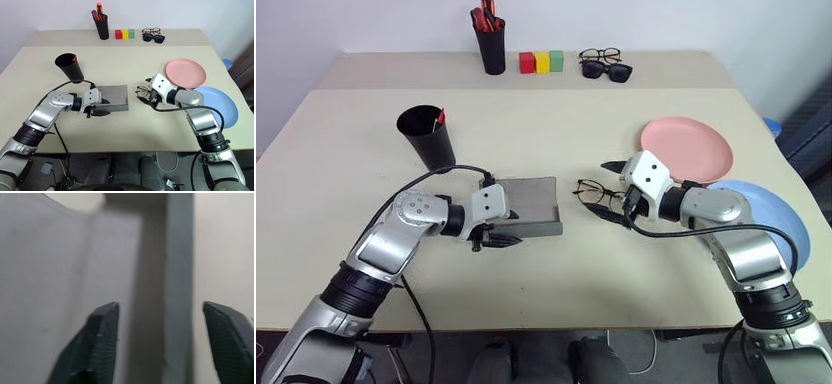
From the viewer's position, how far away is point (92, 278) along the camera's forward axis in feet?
0.430

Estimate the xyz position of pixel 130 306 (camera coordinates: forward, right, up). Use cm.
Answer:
(11.8, 0.2, -1.0)

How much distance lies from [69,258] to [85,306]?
37 mm

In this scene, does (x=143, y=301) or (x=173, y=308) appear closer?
(x=173, y=308)

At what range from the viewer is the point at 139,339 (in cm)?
10.7

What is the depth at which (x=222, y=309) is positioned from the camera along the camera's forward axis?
0.084 m

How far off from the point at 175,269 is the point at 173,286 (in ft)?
0.033

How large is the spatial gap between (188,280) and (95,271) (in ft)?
0.199

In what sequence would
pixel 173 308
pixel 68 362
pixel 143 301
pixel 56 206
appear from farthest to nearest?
pixel 56 206 > pixel 143 301 > pixel 173 308 > pixel 68 362

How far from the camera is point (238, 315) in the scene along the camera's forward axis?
0.247ft

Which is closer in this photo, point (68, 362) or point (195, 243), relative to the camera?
point (68, 362)

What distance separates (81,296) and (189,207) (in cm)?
8.4

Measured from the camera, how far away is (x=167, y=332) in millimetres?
85

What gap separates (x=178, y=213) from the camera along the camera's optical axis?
117mm

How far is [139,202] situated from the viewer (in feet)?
0.490

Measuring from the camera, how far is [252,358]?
58 millimetres

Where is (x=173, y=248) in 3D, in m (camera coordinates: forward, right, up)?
(0.106, 0.024, 0.021)

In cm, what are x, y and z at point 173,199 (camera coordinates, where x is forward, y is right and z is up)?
(12.0, 2.8, 5.3)

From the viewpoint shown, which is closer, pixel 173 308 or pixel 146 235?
pixel 173 308

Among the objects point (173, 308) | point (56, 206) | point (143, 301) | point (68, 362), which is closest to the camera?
point (68, 362)

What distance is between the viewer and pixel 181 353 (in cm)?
8.2

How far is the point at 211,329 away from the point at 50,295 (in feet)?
0.304

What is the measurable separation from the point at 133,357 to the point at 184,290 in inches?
1.63
